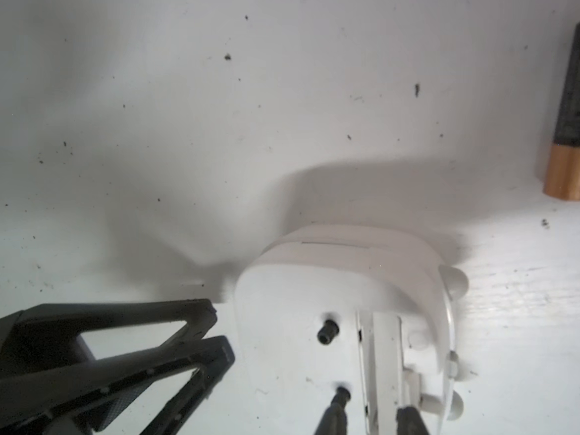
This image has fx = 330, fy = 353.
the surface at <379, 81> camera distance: 12.6 centimeters.
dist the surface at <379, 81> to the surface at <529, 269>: 9.0 centimeters.
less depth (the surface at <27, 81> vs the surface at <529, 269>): The surface at <529, 269>.
